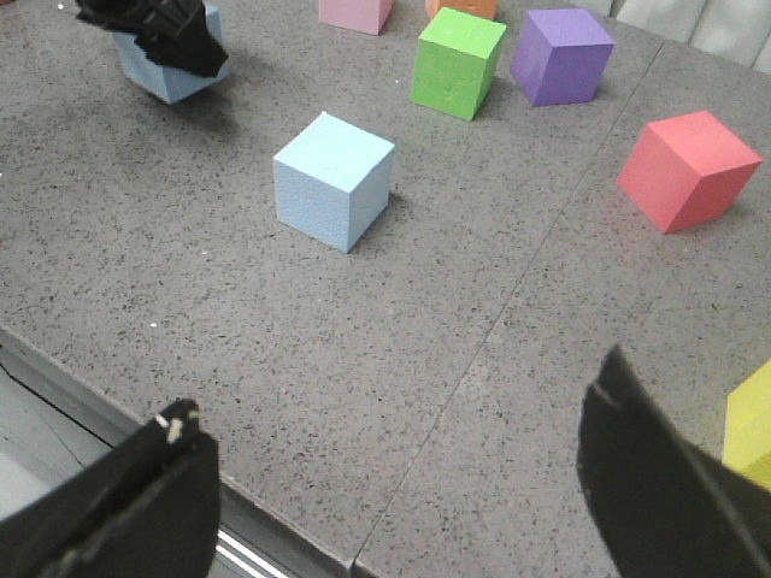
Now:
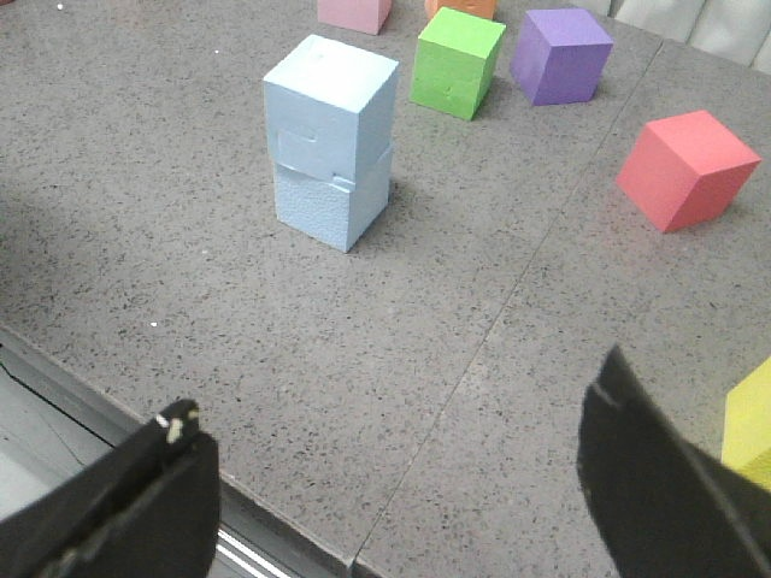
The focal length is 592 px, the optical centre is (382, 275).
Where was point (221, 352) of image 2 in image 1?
[220, 353]
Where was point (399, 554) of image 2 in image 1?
[398, 556]
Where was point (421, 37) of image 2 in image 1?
[421, 38]
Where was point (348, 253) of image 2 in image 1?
[348, 254]
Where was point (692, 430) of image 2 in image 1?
[692, 432]
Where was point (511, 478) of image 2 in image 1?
[511, 480]
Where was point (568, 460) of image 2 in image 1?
[568, 462]
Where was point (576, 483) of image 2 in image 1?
[576, 485]
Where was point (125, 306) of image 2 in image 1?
[125, 307]
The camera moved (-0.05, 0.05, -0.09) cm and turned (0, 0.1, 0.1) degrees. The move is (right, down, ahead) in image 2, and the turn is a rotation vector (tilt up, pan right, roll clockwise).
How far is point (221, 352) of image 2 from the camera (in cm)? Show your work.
Match in image 1: (220, 353)
Lens distortion: small
With the camera's turn undone = (220, 353) rotated by (0, -0.1, -0.1) degrees = (219, 353)
Parallax in x = 219 - 221 = -2 px, too small to triangulate
Depth by eye: about 35.9 cm
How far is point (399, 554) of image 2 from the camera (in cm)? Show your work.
Match in image 1: (398, 556)
Lens distortion: small
With the camera's turn undone = (398, 556) rotated by (0, -0.1, -0.1) degrees = (397, 556)
Parallax in x = 397 - 399 = -2 px, too small to triangulate
Depth by eye: about 29.7 cm
